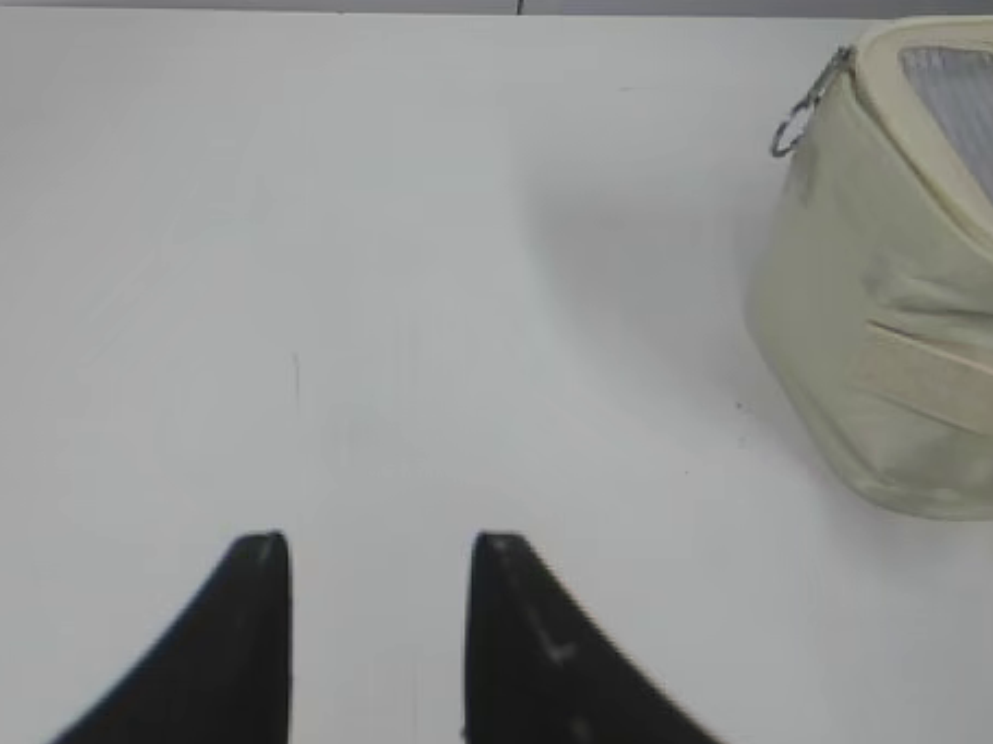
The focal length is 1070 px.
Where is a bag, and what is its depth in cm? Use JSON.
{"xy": [913, 306], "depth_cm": 36.5}
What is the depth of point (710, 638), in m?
0.386
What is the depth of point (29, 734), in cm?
36.1
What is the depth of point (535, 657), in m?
0.089
